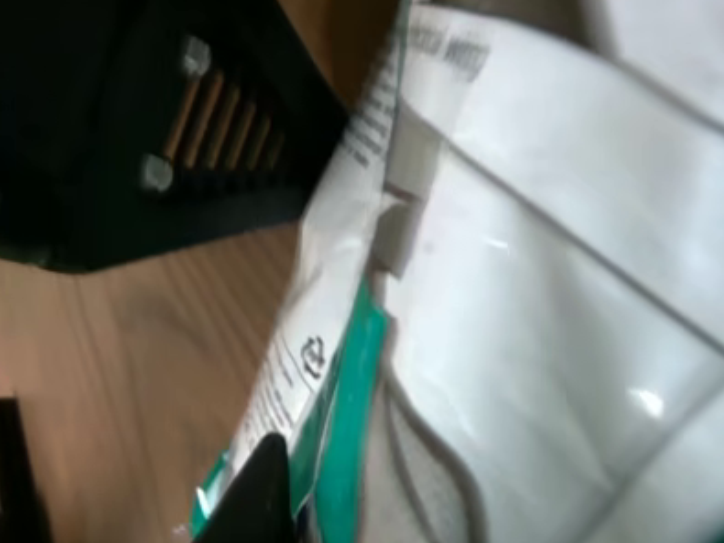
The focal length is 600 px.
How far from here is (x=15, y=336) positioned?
0.433 meters

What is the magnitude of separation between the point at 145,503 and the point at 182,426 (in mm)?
45

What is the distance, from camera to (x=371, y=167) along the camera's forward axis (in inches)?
4.75

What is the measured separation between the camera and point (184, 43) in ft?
0.296

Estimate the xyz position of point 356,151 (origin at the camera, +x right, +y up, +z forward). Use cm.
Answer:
(-0.1, 2.6, 12.9)

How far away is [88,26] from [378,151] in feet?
0.191

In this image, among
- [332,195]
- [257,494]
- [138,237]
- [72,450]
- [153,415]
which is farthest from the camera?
[72,450]

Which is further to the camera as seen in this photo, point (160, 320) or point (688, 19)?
point (160, 320)

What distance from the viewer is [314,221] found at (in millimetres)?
140

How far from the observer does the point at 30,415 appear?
1.240ft

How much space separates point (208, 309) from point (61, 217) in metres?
0.129

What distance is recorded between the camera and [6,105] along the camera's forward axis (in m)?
0.074

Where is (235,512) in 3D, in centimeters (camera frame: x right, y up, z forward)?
(-1.5, -2.8, 6.7)

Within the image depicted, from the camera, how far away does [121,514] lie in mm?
250

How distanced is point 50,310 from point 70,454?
0.104 meters

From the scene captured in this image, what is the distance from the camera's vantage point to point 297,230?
0.175m

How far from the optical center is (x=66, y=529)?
301mm

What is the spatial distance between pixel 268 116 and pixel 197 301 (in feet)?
0.391

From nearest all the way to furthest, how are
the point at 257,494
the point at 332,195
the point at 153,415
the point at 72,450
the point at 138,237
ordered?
the point at 257,494, the point at 138,237, the point at 332,195, the point at 153,415, the point at 72,450

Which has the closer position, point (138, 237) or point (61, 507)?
point (138, 237)

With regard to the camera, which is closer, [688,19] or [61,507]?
[688,19]

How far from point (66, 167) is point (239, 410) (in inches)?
4.78

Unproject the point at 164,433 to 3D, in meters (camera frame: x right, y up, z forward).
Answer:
(-0.077, -0.063, 0.228)
